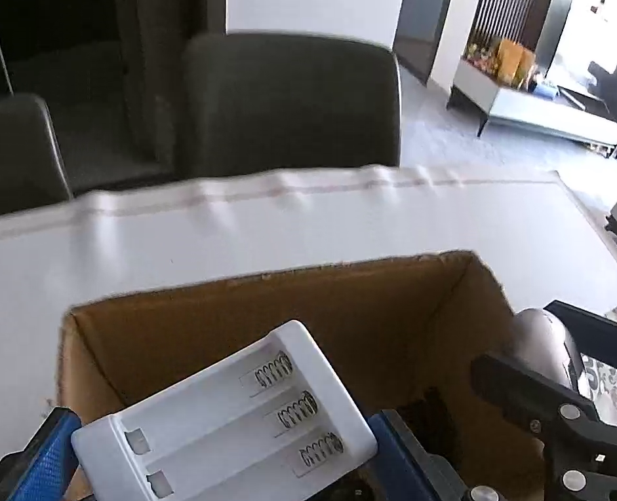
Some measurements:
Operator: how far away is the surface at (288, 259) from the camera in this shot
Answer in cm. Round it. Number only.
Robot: 41
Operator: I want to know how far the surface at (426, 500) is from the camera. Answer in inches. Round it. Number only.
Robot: 3
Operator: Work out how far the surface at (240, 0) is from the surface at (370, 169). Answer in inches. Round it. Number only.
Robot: 34
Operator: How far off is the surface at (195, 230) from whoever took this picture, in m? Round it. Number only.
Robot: 0.42
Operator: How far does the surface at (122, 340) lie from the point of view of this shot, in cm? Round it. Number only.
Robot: 19
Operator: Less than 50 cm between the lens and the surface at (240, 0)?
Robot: No
